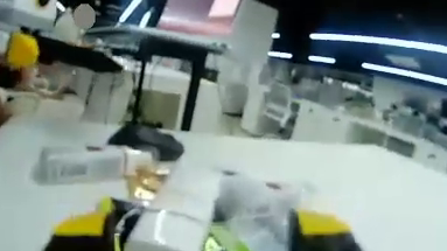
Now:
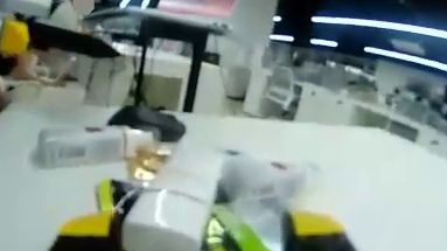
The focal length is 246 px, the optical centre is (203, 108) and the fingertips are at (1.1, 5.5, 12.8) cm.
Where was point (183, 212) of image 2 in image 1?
[181, 231]
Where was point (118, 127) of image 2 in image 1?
[118, 147]
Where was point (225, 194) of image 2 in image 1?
[222, 213]
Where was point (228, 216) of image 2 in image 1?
[224, 235]
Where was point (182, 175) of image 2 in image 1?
[180, 194]
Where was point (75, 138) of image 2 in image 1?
[76, 156]
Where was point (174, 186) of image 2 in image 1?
[173, 206]
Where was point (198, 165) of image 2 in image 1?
[196, 184]
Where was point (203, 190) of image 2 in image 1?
[201, 210]
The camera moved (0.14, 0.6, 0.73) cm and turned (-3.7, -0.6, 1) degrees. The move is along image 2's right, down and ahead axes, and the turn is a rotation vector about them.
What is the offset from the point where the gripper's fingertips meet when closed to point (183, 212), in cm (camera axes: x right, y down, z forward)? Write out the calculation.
Same point in image 1: (181, 231)
Lens distortion: too large to triangulate
Depth ~ 12.3 cm
Right of the camera ~ -1.0 cm
Down from the camera ~ 5.6 cm
Offset = (right, down, depth) - fingertips = (-1.0, 5.6, 12.3) - (1.1, 5.5, 12.8) = (-2.1, 0.1, -0.5) cm
Between the fingers? maybe
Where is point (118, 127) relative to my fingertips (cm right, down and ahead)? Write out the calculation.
Same point in image 1: (118, 147)
Lens distortion: small
With the camera's turn undone = (118, 147) rotated by (3.7, 0.6, -1) degrees = (122, 132)
Shift in y = 132 - 127 = 5 px, too small to triangulate
Depth ~ 23.3 cm
Right of the camera ~ -8.4 cm
Down from the camera ~ 1.9 cm
Offset = (right, down, depth) - fingertips = (-8.4, 1.9, 23.3) - (1.1, 5.5, 12.8) = (-9.5, -3.6, 10.5) cm
Between the fingers? no
